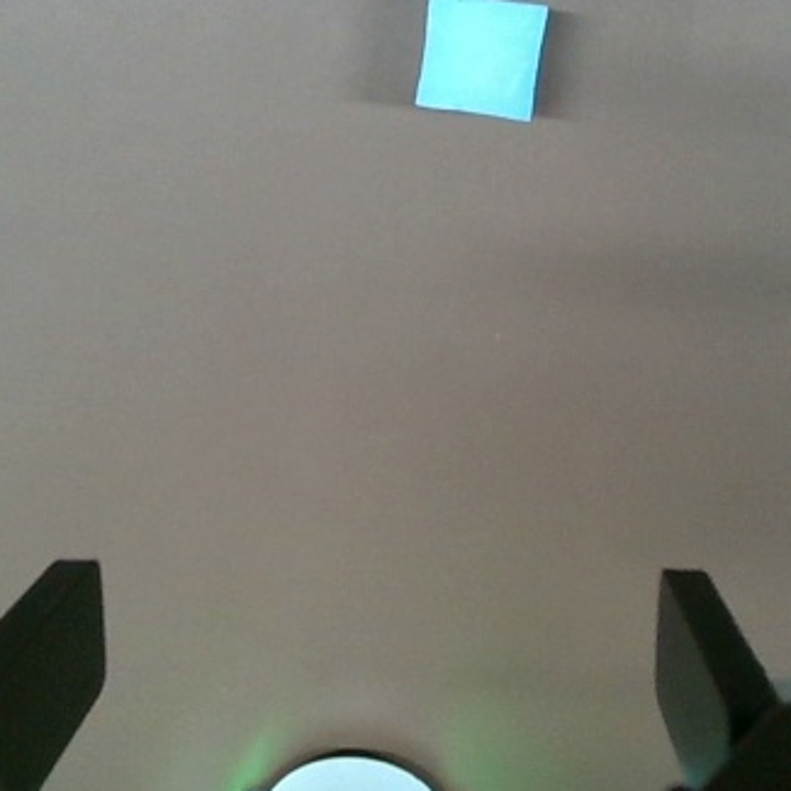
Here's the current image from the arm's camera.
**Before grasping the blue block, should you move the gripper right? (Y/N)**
Y

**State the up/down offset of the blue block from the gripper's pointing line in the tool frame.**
up by 14.8 centimeters

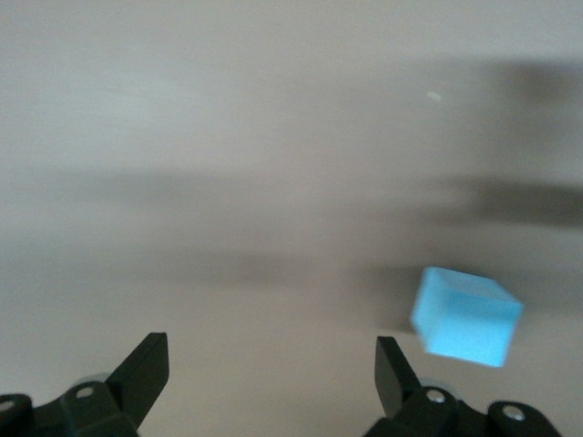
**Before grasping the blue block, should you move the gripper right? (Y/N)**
Y

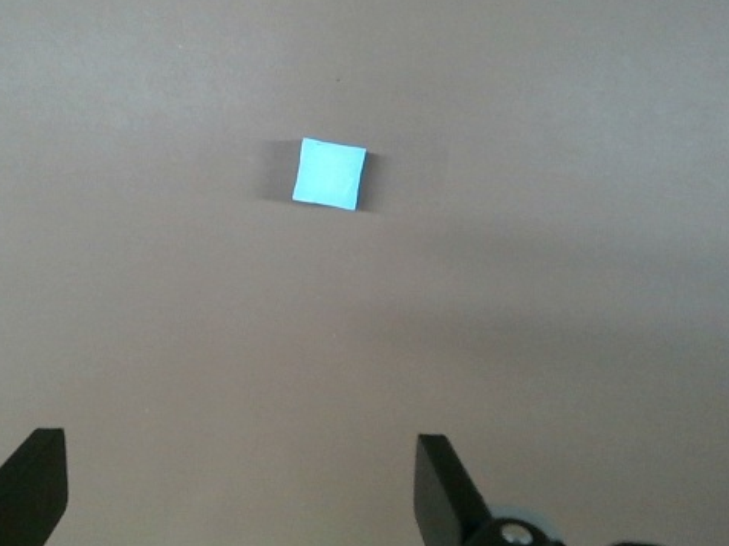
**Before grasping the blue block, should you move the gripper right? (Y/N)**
Y

